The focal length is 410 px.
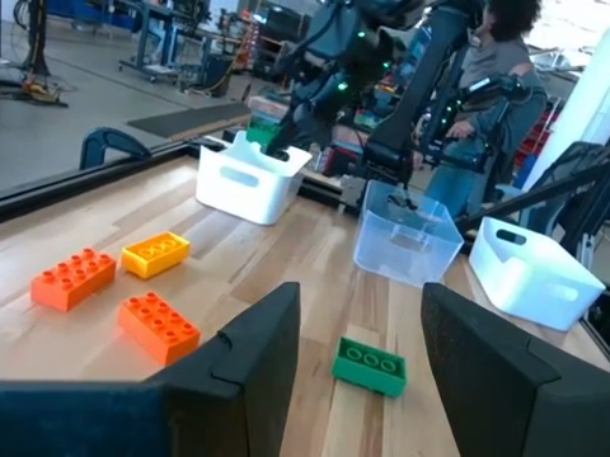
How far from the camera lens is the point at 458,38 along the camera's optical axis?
1.660 feet

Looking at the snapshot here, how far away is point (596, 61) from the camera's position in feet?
10.351

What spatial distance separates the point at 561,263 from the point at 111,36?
6.656 m

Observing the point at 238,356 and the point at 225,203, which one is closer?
the point at 238,356

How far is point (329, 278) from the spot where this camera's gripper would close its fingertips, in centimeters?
40.9

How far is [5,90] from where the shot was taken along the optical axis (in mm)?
3532

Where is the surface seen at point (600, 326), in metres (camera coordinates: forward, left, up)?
(0.739, -0.561, -0.187)

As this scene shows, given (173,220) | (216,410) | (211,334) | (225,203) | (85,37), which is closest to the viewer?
(216,410)

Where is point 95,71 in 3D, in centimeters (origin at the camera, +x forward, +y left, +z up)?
(484.4, 238.1, 179.4)

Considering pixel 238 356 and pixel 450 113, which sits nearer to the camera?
pixel 238 356

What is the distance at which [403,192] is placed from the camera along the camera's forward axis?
72.0 centimetres

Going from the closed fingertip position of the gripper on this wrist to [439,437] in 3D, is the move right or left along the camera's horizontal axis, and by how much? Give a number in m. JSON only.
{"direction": "right", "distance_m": 0.093}

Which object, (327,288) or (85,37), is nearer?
(327,288)

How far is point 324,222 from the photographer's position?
68.1 centimetres

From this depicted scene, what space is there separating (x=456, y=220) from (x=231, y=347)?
0.727 m

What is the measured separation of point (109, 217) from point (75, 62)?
5.392m

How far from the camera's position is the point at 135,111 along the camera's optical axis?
13.641 ft

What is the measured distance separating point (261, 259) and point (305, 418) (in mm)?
233

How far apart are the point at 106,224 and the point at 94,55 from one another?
5767mm

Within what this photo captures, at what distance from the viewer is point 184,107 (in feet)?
15.649

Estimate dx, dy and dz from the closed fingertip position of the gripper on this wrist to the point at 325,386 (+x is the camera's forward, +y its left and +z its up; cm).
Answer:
(23.7, -0.1, -11.4)

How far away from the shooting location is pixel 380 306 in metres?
0.487

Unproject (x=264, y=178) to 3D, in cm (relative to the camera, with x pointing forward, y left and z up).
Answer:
(57.1, 5.4, 6.9)

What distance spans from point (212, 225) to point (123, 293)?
0.189 meters

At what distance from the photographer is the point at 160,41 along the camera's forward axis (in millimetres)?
5054

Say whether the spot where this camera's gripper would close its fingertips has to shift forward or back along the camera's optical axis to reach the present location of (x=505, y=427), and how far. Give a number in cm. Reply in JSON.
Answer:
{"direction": "back", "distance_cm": 4.2}

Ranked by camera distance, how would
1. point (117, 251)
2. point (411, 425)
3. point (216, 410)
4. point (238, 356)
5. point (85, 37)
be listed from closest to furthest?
point (216, 410), point (238, 356), point (411, 425), point (117, 251), point (85, 37)
